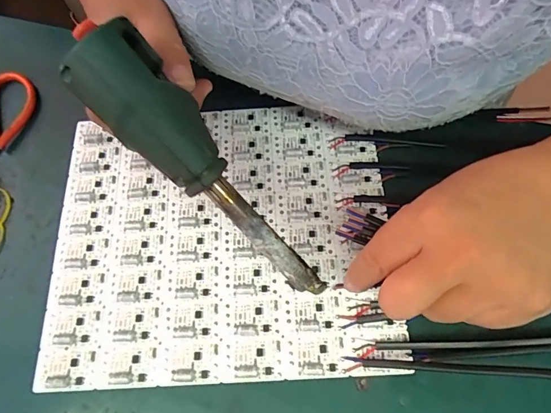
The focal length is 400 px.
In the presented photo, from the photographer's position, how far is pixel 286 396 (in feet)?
0.80

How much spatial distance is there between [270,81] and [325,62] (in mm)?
39

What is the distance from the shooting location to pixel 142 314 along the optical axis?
0.27m

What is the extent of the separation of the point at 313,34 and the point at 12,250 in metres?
0.26

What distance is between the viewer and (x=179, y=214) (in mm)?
295

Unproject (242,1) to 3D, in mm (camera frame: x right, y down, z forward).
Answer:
(-18, -115, 221)

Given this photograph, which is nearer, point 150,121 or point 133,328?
point 150,121

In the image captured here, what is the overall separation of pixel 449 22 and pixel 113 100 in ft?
0.55

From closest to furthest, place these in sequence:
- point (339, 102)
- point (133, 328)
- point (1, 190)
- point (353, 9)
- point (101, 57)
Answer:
point (101, 57) → point (353, 9) → point (339, 102) → point (133, 328) → point (1, 190)

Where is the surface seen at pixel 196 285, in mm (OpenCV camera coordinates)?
(-54, 54, 273)

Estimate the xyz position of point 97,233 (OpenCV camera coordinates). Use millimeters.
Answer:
(-131, 20, 290)

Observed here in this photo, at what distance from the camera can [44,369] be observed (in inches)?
10.04

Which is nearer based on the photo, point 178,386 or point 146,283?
point 178,386

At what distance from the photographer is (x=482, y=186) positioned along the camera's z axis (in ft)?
0.64

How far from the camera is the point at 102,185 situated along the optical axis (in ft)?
1.00

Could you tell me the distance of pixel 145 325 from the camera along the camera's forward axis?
0.27 metres

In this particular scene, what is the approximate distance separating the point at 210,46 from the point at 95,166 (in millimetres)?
137

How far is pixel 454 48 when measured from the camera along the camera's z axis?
0.20m

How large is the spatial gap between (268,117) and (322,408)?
213mm

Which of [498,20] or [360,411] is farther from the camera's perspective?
[360,411]

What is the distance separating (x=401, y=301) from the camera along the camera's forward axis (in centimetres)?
19.3

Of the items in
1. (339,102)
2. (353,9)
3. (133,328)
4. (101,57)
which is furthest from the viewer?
(133,328)

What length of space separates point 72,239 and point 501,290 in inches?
10.79
